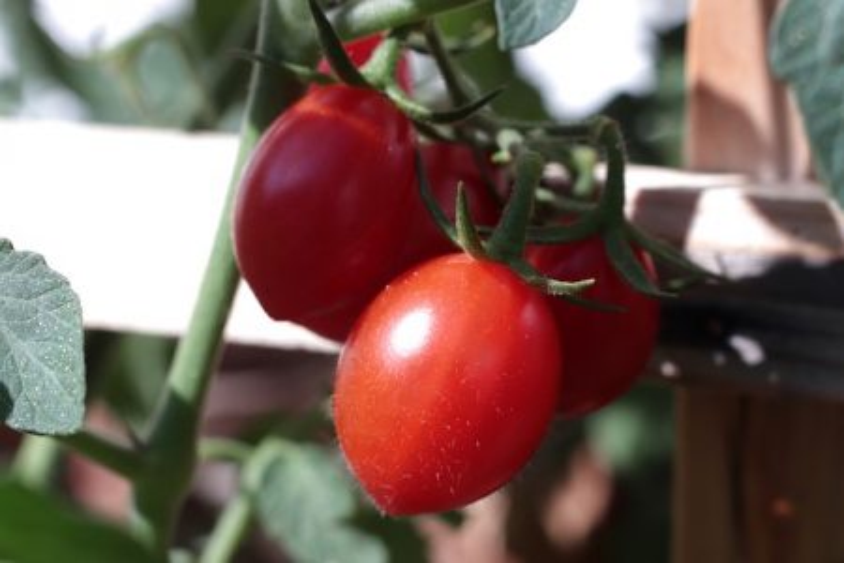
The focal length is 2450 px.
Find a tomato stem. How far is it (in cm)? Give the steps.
Location: (516, 209)
Edges: (501, 259), (535, 152)
Apparent size = sqrt((535 - 501)**2 + (259 - 152)**2) = 112 px
Actual size ~ 1.5 cm
Distance = focal length * actual size / apparent size = 2450 * 1.5 / 112 = 32.8 cm
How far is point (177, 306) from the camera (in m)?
0.448
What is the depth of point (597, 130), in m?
0.346
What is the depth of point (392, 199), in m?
0.342
